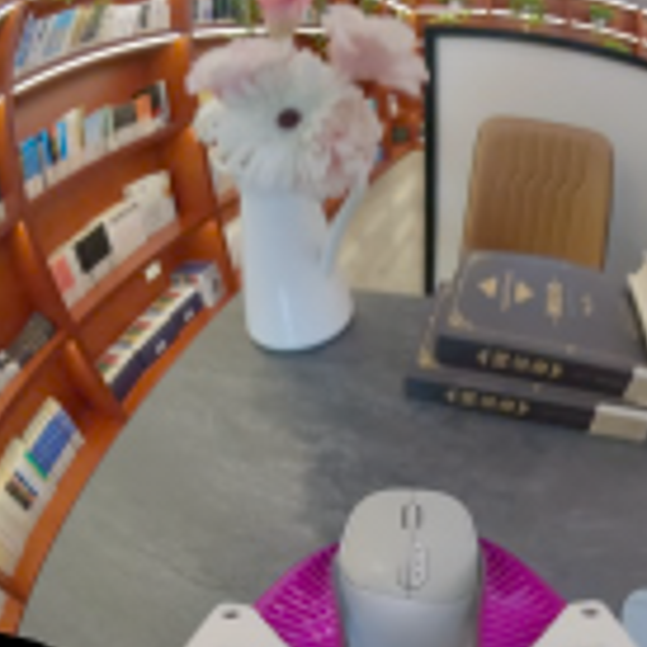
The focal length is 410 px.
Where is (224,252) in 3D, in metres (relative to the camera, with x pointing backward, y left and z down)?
(-1.869, 0.466, -0.335)

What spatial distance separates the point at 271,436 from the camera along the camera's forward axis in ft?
1.190

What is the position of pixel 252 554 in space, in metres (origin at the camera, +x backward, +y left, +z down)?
(-0.271, 0.060, 0.167)

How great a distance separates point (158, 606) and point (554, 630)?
0.292 m

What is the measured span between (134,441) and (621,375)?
18.42 inches

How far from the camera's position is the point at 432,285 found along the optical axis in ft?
4.954

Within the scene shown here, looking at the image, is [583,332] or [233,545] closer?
[233,545]

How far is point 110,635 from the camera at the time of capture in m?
0.219

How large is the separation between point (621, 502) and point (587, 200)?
1001 mm

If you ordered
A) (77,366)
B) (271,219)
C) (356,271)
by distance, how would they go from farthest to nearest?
1. (356,271)
2. (77,366)
3. (271,219)

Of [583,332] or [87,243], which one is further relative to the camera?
[87,243]

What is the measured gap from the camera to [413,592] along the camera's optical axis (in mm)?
99

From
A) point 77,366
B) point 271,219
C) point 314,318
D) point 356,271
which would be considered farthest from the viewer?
point 356,271

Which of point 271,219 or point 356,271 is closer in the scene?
point 271,219

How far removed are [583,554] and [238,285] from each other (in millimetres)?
1955

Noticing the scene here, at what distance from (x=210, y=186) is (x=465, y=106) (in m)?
1.066

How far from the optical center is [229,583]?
0.254m

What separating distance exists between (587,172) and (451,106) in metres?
0.464

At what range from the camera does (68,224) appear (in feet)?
4.316

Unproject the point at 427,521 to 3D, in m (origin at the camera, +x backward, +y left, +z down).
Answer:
(-0.122, -0.033, 0.065)

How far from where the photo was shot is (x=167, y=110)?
1.478 m

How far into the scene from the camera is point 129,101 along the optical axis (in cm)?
141.1

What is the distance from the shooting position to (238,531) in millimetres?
289
